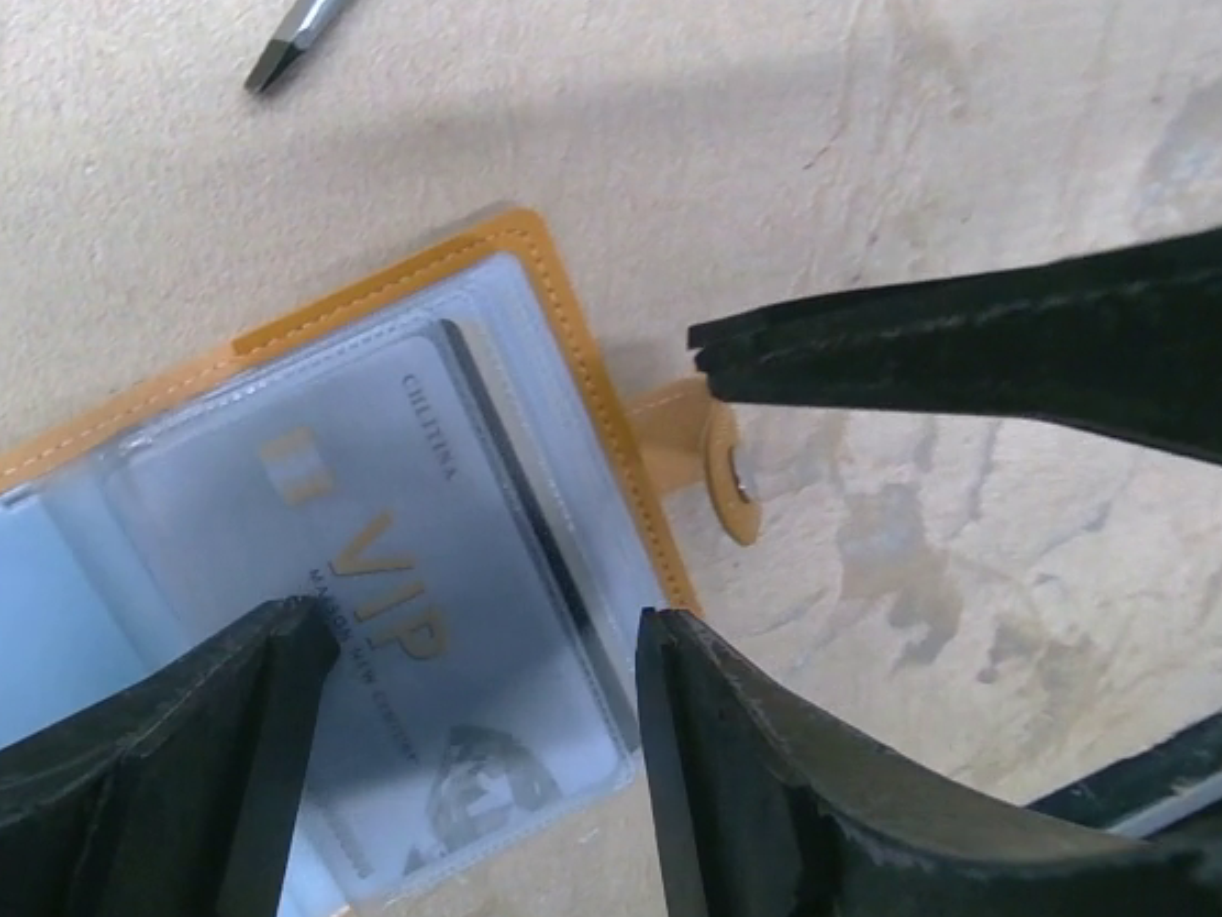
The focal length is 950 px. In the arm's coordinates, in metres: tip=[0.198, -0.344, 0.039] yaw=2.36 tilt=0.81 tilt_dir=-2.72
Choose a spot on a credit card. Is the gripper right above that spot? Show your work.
Credit card: pixel (328, 489)
Spot straight below the gripper: (460, 612)
Offset right in the image ≈ -0.022 m
Offset up in the image ≈ 0.021 m
Image right, in the arm's axes = (cos(yaw), sin(yaw)) = (cos(2.36), sin(2.36)) = (-0.710, 0.704)
Image up, in the arm's axes = (-sin(yaw), cos(yaw)) = (-0.704, -0.710)
Move = offset right * image right + offset up * image up = -0.022 * (-0.710, 0.704) + 0.021 * (-0.704, -0.710) = (0.001, -0.030) m
Target = tip + move = (0.198, -0.344) + (0.001, -0.030) = (0.199, -0.374) m
Length of the move = sqrt(0.001^2 + (-0.030)^2) = 0.030 m
Lined up (within 0.02 m)? 0.030 >= 0.02, so no
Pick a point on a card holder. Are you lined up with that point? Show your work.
Card holder: pixel (379, 462)
Spot straight below the gripper: (460, 612)
Offset right in the image ≈ -0.014 m
Offset up in the image ≈ 0.026 m
Image right, in the arm's axes = (cos(yaw), sin(yaw)) = (cos(2.36), sin(2.36)) = (-0.710, 0.704)
Image up, in the arm's axes = (-sin(yaw), cos(yaw)) = (-0.704, -0.710)
Move = offset right * image right + offset up * image up = -0.014 * (-0.710, 0.704) + 0.026 * (-0.704, -0.710) = (-0.008, -0.028) m
Target = tip + move = (0.198, -0.344) + (-0.008, -0.028) = (0.190, -0.372) m
Length of the move = sqrt((-0.008)^2 + (-0.028)^2) = 0.029 m
Lined up (within 0.02 m)? 0.029 >= 0.02, so no
